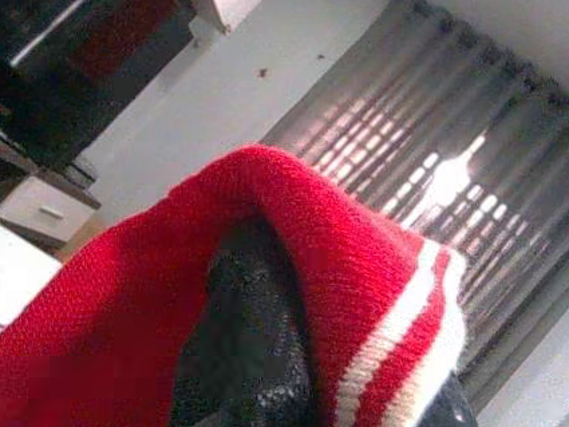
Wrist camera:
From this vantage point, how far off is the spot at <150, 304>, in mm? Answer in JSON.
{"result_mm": 97}
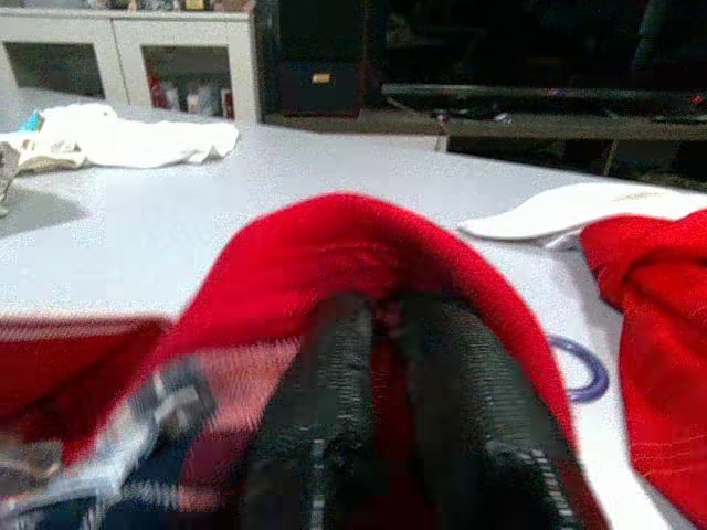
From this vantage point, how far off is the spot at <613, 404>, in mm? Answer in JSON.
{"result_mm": 232}
